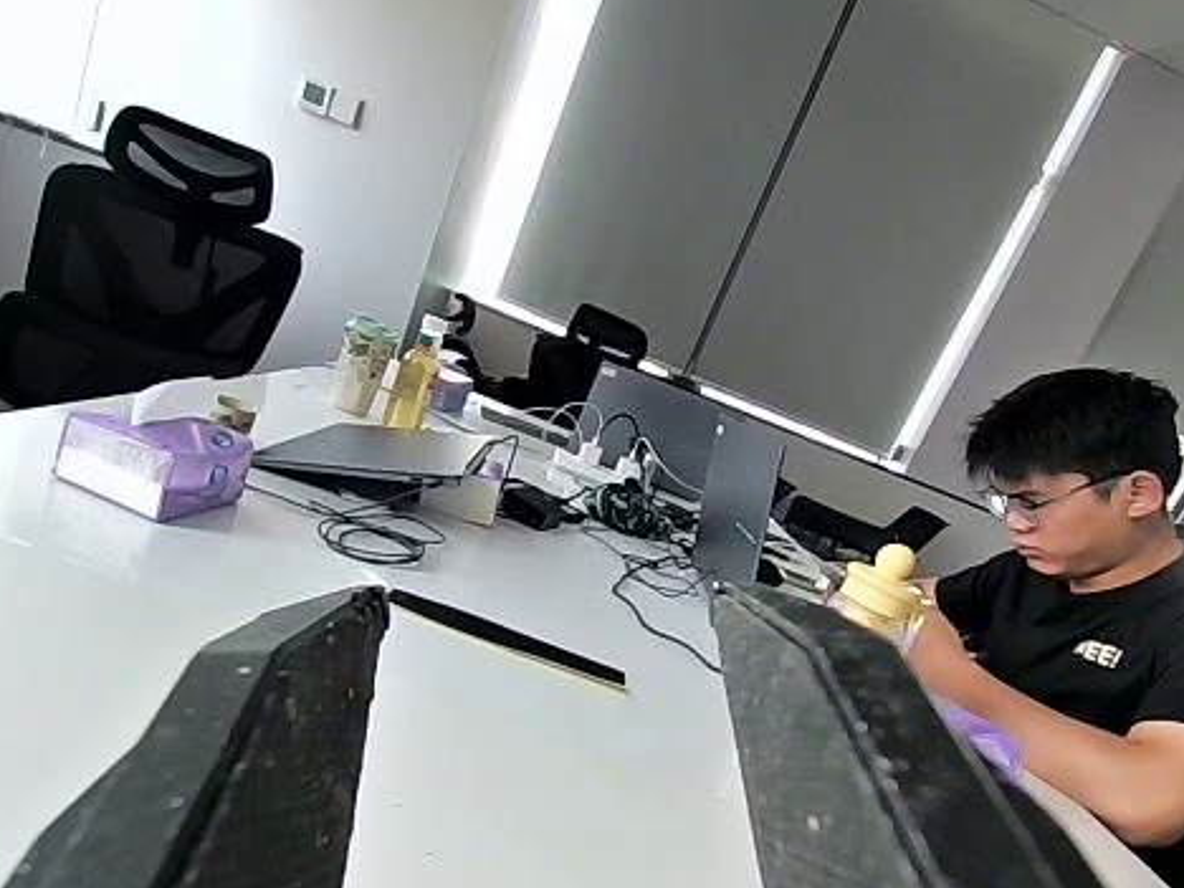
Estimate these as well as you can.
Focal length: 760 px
Q1. If the laptop at x=747, y=454 and the bottle at x=421, y=365 were accidentally swapped, on which side of the laptop at x=747, y=454 would the bottle at x=421, y=365 then be, right or left?
A1. right

Q2. With x counting up from the image's left edge, would assigning the bottle at x=421, y=365's x to the laptop at x=747, y=454 by mistake give an x that is too large or too small?
A2. too small

Q3. To group a napkin with the purple box at x=185, y=466, which side of the photo, right or left, should it be placed on?
A3. left

